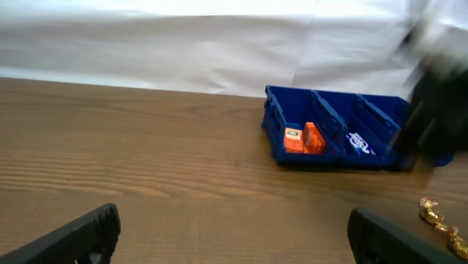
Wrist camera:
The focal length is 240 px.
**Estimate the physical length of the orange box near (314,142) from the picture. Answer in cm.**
around 4.8 centimeters

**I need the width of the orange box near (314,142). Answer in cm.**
Just about 3.0 centimeters.

